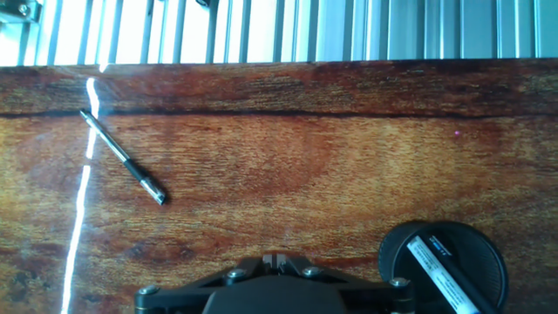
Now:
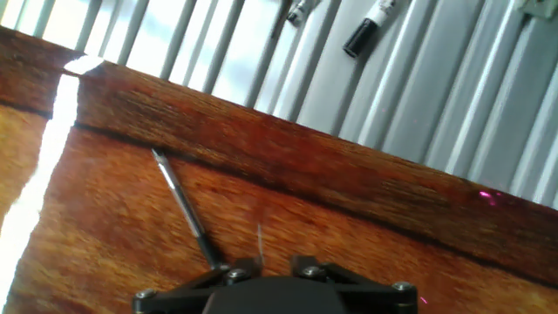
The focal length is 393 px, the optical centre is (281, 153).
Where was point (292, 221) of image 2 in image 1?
[193, 132]
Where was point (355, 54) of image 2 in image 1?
[205, 3]
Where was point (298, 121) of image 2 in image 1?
[180, 62]
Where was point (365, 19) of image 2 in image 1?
out of view
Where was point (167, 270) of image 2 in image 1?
[111, 197]
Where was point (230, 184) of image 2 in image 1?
[142, 120]
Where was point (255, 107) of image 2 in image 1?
[148, 61]
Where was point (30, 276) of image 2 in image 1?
[13, 234]
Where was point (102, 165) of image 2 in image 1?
[49, 136]
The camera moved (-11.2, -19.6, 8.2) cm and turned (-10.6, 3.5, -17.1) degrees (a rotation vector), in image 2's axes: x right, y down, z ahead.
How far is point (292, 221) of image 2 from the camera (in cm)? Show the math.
Match in image 1: (193, 132)
Lens distortion: small
With the camera's turn undone = (193, 132) rotated by (10.6, -3.5, 17.1) degrees = (186, 27)
Disparity in y = 27 − 221 = -194 px
Pixels from centre = 27 − 153 = -126 px
Depth = (focal length × move down − pixels from centre × move ahead) ÷ disparity = (393 × (-19.6) − (-126) × 8.2) ÷ (-194) = (-7702.8 − (-1033.2)) ÷ (-194) = -6669.6 ÷ (-194) = 34.4 cm
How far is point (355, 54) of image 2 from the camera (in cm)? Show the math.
Match in image 1: (205, 3)
Lens distortion: small
With the camera's turn undone = (205, 3) rotated by (10.6, -3.5, 17.1) degrees = (236, -111)
Disparity in y = -111 − 54 = -165 px
Pixels from centre = -111 − 153 = -264 px
Depth = (focal length × move down − pixels from centre × move ahead) ÷ disparity = (393 × (-19.6) − (-264) × 8.2) ÷ (-165) = (-7702.8 − (-2164.8)) ÷ (-165) = -5538 ÷ (-165) = 33.6 cm
